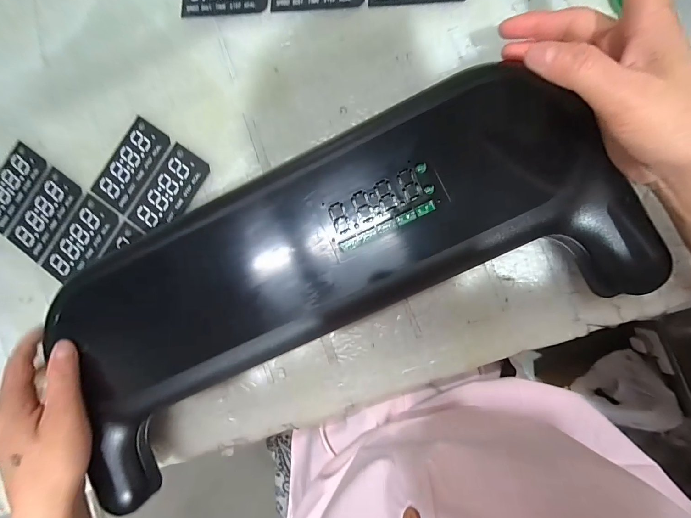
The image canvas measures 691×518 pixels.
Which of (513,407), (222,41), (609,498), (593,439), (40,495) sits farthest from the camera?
(222,41)

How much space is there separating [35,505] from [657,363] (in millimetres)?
1214

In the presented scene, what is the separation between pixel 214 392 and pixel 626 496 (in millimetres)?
296

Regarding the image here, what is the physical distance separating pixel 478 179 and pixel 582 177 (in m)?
0.08

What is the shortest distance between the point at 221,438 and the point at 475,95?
0.39 m

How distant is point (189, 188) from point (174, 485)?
1.45m

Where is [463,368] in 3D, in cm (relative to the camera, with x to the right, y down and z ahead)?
(10.1, 9.5, 27.6)

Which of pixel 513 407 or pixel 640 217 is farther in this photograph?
pixel 513 407

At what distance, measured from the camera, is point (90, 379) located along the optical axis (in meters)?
0.26

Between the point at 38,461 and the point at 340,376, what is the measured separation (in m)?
0.22

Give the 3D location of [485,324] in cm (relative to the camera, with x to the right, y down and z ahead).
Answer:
(11.9, 5.7, 27.5)

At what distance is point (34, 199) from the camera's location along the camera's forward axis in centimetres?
33.5

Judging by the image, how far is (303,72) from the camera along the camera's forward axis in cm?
30.5

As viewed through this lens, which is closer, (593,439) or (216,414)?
(593,439)

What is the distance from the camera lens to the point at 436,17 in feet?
0.95

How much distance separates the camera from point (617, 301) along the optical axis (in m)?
0.27

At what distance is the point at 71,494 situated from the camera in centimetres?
22.7

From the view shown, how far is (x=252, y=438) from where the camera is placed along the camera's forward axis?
0.970 feet

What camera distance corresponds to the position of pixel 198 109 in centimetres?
31.8

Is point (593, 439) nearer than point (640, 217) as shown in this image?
No

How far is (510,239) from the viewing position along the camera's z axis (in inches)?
9.25

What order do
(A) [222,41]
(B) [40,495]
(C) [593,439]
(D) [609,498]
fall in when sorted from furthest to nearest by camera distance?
(A) [222,41], (C) [593,439], (B) [40,495], (D) [609,498]

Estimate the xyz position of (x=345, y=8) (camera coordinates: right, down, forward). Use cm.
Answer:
(0.0, -23.7, 30.2)
